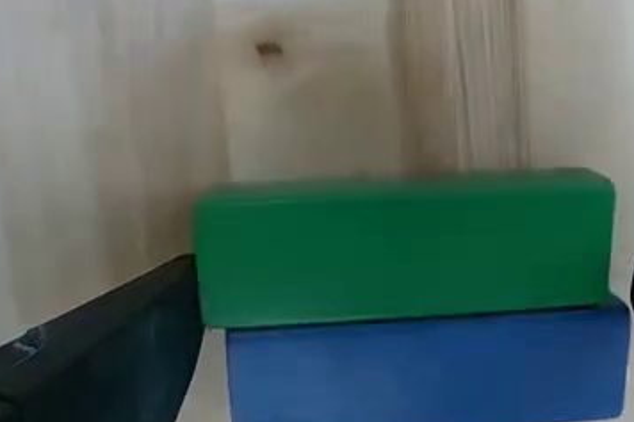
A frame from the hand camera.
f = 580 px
**Question:** How wide is the green block at x=337, y=250, so I know how far to open the claw?
**Answer:** ~2.4 cm.

**Question:** Estimate the distance between the camera and the green block at x=337, y=250.
**Answer:** ~10.0 cm.

**Question:** I'm curious how long the green block at x=337, y=250 is.
**Answer:** ~7.2 cm.

**Question:** How far off is the blue block at x=365, y=381 from whoever took this picture?
**Answer:** ~10.5 cm.

